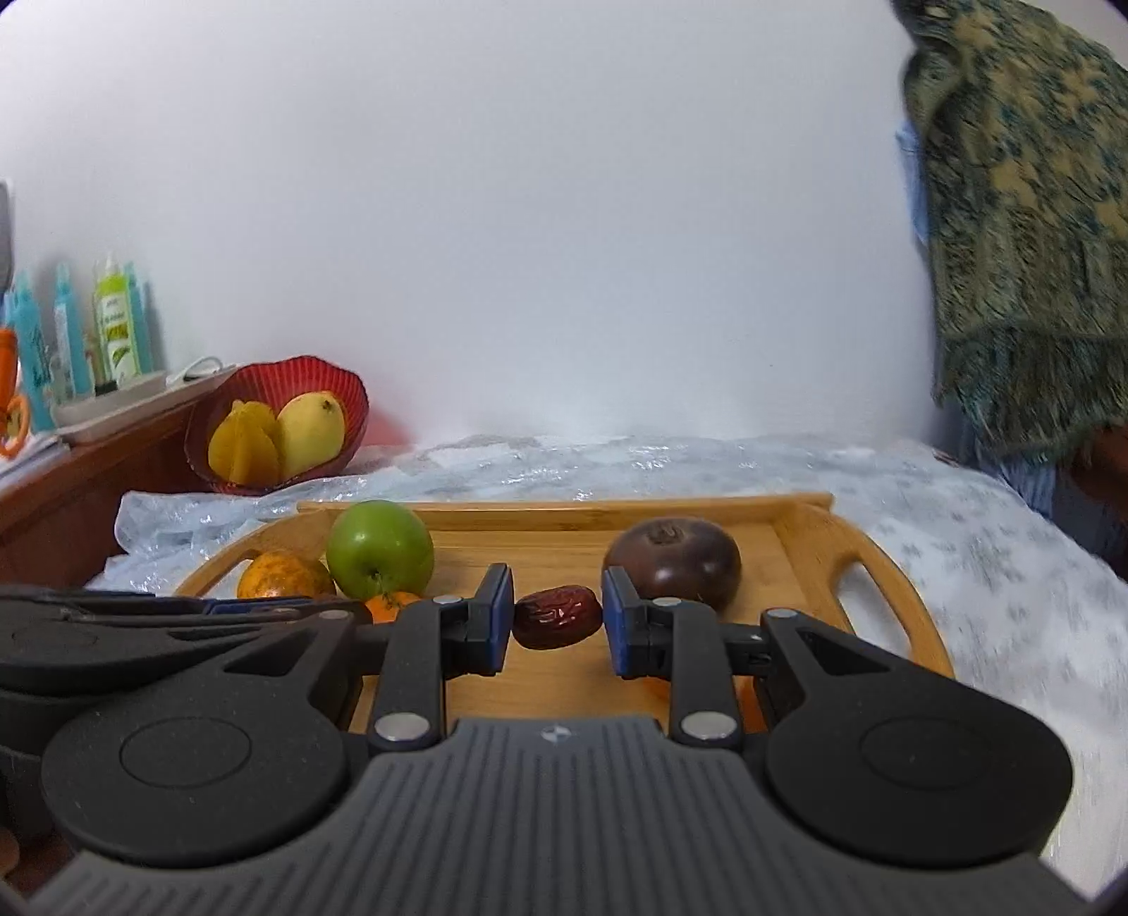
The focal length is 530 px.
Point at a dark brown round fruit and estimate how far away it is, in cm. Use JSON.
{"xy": [679, 558], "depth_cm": 22.4}
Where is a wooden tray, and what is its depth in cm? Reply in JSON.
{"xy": [797, 548], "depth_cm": 28.3}
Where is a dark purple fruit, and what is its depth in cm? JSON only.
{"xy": [550, 618], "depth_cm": 13.1}
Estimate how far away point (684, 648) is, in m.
0.080
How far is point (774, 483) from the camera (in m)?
0.425
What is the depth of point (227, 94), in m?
0.534
